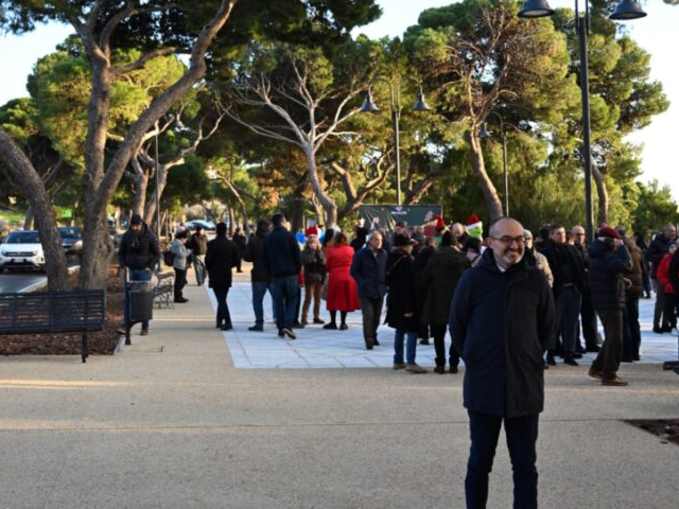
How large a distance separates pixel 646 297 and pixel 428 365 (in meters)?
12.3

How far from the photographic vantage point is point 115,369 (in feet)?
36.3

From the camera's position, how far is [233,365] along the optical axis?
11.5 m

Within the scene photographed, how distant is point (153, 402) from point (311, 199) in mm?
54278

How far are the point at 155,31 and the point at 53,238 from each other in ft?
17.4

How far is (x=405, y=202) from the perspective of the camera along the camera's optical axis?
2132 inches

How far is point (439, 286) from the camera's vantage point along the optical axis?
10.7 m

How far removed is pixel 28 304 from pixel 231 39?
9.47m

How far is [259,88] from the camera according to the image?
4263 cm

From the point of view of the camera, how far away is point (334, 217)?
41973 millimetres

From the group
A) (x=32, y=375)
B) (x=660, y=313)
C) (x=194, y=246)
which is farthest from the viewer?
(x=194, y=246)

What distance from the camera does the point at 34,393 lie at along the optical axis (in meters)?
9.34

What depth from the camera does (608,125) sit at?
143 ft

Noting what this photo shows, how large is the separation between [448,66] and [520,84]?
2922mm

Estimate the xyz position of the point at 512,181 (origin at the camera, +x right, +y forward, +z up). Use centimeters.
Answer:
(855, 5068, 358)

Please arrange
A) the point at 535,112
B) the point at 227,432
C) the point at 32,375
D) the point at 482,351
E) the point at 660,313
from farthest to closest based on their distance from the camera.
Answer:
the point at 535,112 > the point at 660,313 > the point at 32,375 > the point at 227,432 > the point at 482,351

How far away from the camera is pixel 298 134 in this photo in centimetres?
4235

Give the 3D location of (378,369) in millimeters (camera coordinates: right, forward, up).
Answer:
(423, 11206, -1258)

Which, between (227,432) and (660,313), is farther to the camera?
(660,313)

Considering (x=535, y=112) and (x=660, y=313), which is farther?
(x=535, y=112)

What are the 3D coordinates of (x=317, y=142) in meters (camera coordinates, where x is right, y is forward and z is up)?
(-0.92, 43.18, 4.72)

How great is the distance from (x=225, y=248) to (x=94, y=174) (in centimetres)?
305
